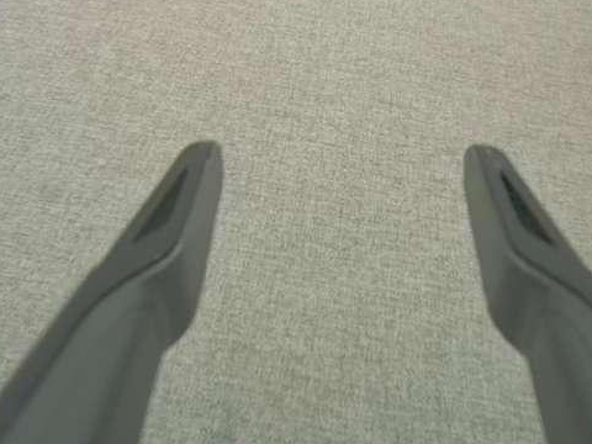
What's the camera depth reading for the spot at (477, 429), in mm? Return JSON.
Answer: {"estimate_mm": 172}
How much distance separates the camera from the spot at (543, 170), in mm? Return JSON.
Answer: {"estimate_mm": 224}
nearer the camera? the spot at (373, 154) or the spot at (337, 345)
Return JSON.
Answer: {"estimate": "spot at (337, 345)"}
